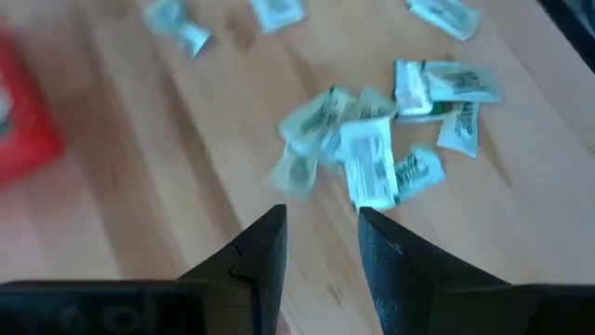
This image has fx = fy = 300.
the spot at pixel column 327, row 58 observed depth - 24.5 centimeters
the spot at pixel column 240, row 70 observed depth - 23.9 centimeters
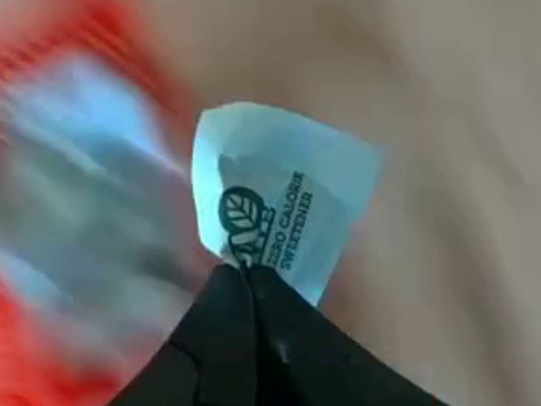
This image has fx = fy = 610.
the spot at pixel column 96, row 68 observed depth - 24.1 centimeters
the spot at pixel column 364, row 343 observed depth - 22.0 centimeters
